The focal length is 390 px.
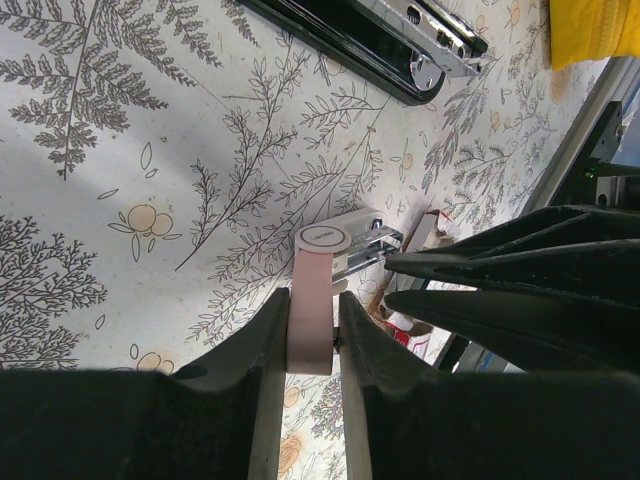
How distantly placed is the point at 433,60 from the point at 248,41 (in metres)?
0.086

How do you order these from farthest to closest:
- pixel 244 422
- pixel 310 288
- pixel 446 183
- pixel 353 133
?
pixel 446 183, pixel 353 133, pixel 310 288, pixel 244 422

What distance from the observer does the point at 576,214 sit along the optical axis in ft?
0.510

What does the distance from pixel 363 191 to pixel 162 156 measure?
108 millimetres

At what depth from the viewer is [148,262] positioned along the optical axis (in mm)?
146

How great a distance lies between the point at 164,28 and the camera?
12.6 cm

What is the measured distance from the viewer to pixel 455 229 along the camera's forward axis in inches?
10.98

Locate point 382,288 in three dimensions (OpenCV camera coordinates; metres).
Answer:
(0.038, 0.028, 0.249)

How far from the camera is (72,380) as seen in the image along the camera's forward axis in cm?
3.3

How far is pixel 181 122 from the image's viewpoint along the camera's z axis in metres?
0.139

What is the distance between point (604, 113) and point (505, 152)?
0.652 feet

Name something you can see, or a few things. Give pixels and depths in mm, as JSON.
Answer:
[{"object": "floral table", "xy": [120, 150], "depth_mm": 129}, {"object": "stapler", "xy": [370, 50], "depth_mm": 172}]

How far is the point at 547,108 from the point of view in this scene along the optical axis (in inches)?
12.99

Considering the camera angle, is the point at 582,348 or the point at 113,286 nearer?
the point at 582,348

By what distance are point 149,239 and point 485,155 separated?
0.240 meters

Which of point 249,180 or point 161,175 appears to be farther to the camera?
point 249,180

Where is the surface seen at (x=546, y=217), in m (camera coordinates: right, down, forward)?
(0.095, -0.012, 0.164)

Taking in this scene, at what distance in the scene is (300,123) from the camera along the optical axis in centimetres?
17.2
